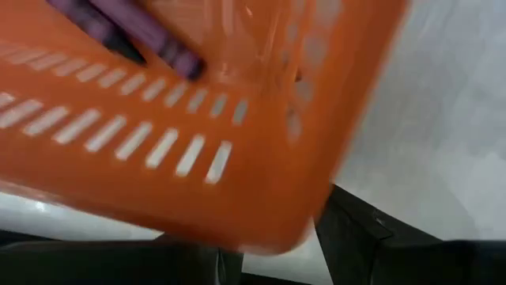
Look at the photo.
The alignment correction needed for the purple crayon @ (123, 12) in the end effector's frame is 2.1 in to the left and 2.7 in up.
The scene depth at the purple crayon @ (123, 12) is 3.3 in.
